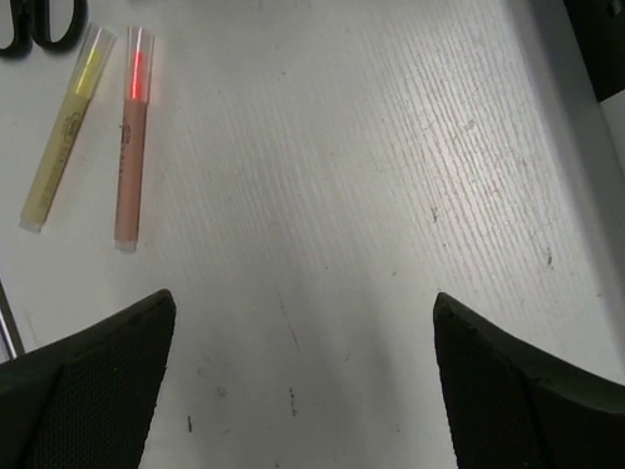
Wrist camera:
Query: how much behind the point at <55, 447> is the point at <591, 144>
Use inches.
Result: 6.2 inches
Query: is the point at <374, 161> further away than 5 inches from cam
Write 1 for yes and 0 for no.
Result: 1
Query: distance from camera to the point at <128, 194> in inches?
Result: 10.6 inches
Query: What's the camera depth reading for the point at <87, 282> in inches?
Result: 11.0 inches
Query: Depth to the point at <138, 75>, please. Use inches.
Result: 10.5 inches
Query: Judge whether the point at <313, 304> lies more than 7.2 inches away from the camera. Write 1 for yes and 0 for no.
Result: 1
